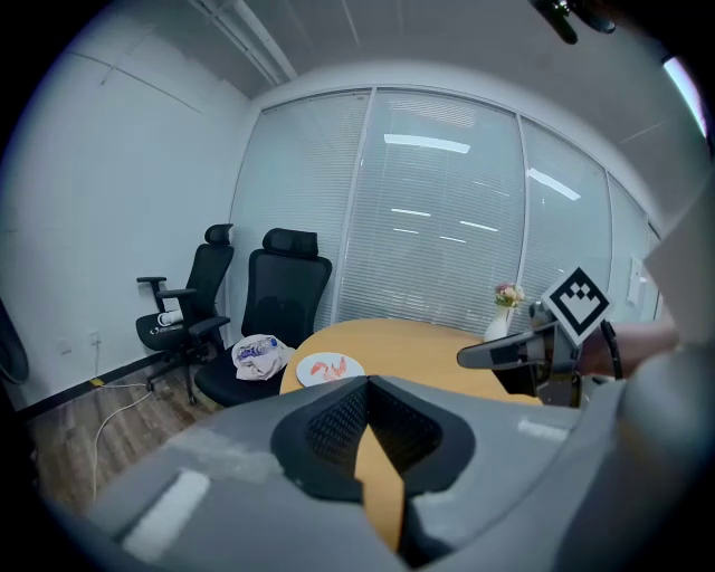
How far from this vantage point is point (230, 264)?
117.6cm

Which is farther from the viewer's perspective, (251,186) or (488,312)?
(251,186)

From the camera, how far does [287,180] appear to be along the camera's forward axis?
3.241 feet

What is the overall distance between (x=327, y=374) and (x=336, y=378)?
21 millimetres

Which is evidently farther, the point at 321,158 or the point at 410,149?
the point at 321,158

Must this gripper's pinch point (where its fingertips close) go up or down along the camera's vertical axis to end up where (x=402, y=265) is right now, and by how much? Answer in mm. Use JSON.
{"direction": "up", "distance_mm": 184}

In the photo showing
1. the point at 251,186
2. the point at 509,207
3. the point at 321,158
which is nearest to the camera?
the point at 509,207

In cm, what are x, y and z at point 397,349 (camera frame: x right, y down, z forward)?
(12.0, 19.9, 52.9)

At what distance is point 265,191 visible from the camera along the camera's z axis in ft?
3.384

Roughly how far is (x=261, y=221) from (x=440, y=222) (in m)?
1.176

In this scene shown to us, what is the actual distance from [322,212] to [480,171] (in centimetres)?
99.0

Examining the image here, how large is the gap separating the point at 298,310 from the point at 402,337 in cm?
58.3

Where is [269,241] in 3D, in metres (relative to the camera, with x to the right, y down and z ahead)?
(-0.531, -0.274, 0.903)

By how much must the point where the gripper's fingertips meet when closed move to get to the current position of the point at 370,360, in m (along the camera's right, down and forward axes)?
(0.019, 0.144, 0.331)

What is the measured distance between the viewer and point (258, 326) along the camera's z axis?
87.4 centimetres

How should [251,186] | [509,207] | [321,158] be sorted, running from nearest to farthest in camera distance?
1. [509,207]
2. [321,158]
3. [251,186]

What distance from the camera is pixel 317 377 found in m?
0.327

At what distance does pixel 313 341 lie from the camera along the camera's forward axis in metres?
0.496

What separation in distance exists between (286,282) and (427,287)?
79.8 centimetres

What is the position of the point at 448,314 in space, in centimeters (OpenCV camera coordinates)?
(50.8, 15.0, 90.5)

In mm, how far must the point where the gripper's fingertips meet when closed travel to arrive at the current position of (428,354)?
491

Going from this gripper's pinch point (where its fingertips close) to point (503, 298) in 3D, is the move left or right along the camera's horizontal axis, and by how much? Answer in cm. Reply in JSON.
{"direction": "right", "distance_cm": 58.9}

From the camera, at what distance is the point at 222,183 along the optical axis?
1.020 meters

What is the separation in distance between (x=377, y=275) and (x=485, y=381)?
2.386 feet

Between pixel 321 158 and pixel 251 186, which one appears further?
pixel 251 186

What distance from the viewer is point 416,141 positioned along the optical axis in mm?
797

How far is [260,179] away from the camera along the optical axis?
102.7cm
